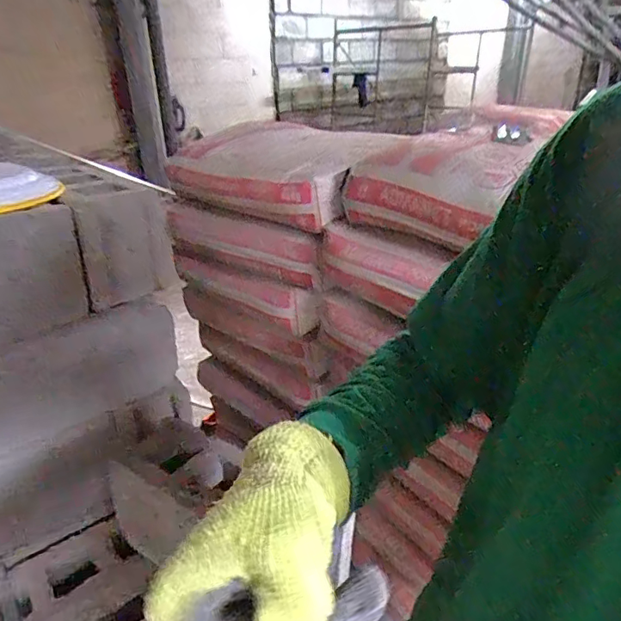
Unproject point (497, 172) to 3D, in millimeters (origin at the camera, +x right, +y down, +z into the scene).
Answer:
(251, -185, 657)

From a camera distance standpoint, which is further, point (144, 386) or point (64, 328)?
point (144, 386)

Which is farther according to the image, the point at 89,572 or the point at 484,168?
the point at 89,572

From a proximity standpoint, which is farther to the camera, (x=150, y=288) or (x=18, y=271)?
(x=150, y=288)

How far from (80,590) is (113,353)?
15.84 inches

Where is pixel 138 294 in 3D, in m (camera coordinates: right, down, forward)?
(-0.317, -0.029, 0.899)

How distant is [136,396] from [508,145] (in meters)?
0.773

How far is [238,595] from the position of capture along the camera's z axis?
20.4cm

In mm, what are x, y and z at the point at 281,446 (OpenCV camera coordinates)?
(-16, 76, 273)

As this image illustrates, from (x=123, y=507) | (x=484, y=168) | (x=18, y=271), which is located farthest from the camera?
(x=123, y=507)

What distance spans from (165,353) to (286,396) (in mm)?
306

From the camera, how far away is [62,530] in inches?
36.37

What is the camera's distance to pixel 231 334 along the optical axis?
112.9 centimetres

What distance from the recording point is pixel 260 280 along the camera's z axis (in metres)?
1.010

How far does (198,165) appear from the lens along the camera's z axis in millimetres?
1045

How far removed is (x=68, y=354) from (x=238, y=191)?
1.433ft

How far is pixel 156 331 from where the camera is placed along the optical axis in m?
0.945

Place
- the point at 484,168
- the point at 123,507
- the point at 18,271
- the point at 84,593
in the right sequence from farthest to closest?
the point at 123,507, the point at 84,593, the point at 18,271, the point at 484,168

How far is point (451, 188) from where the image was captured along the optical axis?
2.235ft

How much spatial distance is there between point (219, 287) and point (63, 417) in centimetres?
39.9

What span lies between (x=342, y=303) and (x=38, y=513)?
2.191ft

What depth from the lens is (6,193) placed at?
0.770 meters

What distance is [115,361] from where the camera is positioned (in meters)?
0.901
